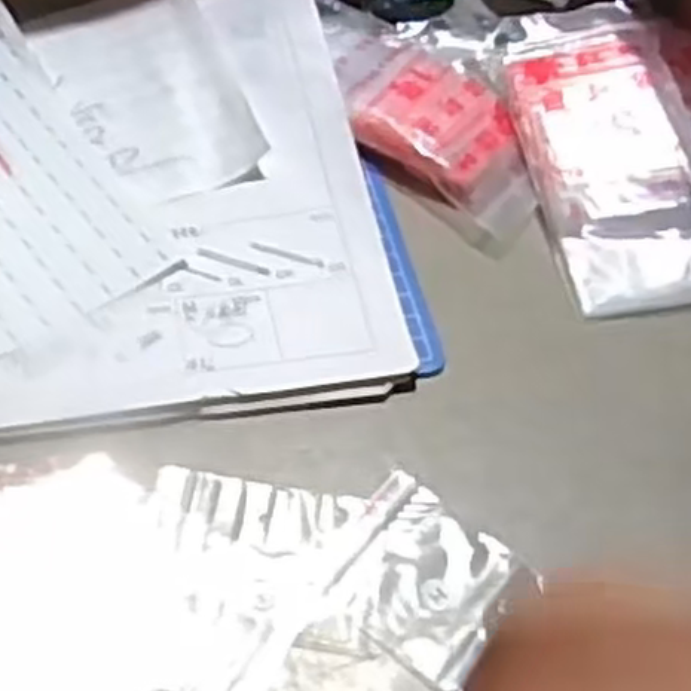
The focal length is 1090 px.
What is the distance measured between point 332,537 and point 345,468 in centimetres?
2.5

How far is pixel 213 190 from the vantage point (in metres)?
0.42

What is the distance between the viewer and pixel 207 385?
1.180 ft

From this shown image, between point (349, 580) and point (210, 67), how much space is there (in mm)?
230

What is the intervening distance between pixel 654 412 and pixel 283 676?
15.5 centimetres

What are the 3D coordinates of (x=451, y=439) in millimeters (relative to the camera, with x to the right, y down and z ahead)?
(35, 31, 363)

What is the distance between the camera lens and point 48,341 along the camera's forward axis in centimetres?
36.6

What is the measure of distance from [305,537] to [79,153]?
0.18 m

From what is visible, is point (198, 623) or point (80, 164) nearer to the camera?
point (198, 623)

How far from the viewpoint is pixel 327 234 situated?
40.7 cm

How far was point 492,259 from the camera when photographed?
0.42 meters

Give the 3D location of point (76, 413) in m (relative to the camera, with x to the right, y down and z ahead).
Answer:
(-0.085, 0.021, 0.350)

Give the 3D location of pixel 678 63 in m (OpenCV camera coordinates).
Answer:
(0.145, -0.123, 0.468)

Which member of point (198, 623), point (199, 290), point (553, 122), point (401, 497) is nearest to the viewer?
point (198, 623)

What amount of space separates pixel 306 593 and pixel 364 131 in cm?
19.3

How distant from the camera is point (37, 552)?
1.048 feet

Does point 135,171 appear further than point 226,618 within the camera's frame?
Yes

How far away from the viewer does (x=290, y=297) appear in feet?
1.28

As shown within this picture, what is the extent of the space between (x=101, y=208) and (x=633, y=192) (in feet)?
0.66

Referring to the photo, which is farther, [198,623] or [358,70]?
[358,70]

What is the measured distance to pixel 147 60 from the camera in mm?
453

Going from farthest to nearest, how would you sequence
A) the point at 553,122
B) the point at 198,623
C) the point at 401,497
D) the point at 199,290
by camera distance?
the point at 553,122, the point at 199,290, the point at 401,497, the point at 198,623

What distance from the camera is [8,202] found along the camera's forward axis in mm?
404
